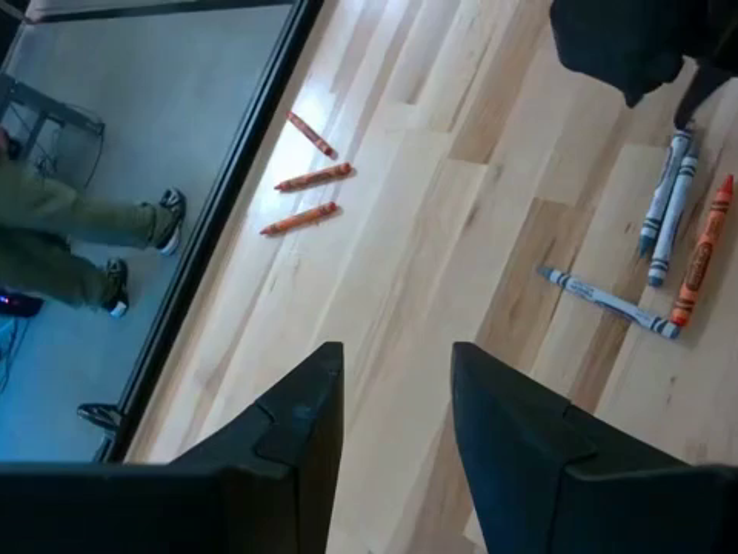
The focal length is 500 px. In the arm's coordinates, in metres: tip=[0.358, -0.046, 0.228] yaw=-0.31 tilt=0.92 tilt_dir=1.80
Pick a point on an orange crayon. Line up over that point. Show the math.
Orange crayon: pixel (686, 299)
Where the gripper would land: (601, 444)
Offset right in the picture ≈ 0.060 m
Offset up in the picture ≈ 0.074 m
Picture right, in the arm's axes = (cos(yaw), sin(yaw)) = (cos(-0.31), sin(-0.31)) = (0.952, -0.305)
Picture up, in the arm's axes = (-sin(yaw), cos(yaw)) = (0.305, 0.952)
Move = offset right * picture right + offset up * picture up = 0.060 * (0.952, -0.305) + 0.074 * (0.305, 0.952) = (0.080, 0.052) m
Target = tip + move = (0.358, -0.046) + (0.080, 0.052) = (0.438, 0.006) m
Distance to move = sqrt(0.080^2 + 0.052^2) = 0.095 m
Lined up before the move (within 0.02 m)? 0.095 >= 0.02, so no
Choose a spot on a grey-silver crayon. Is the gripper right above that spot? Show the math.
Grey-silver crayon: pixel (655, 323)
Where the gripper would land: (601, 444)
Offset right in the picture ≈ 0.043 m
Offset up in the picture ≈ 0.063 m
Picture right, in the arm's axes = (cos(yaw), sin(yaw)) = (cos(-0.31), sin(-0.31)) = (0.952, -0.305)
Picture up, in the arm's axes = (-sin(yaw), cos(yaw)) = (0.305, 0.952)
Move = offset right * picture right + offset up * picture up = 0.043 * (0.952, -0.305) + 0.063 * (0.305, 0.952) = (0.060, 0.047) m
Target = tip + move = (0.358, -0.046) + (0.060, 0.047) = (0.418, 0.001) m
Distance to move = sqrt(0.060^2 + 0.047^2) = 0.076 m
Lined up (within 0.02 m)? 0.076 >= 0.02, so no
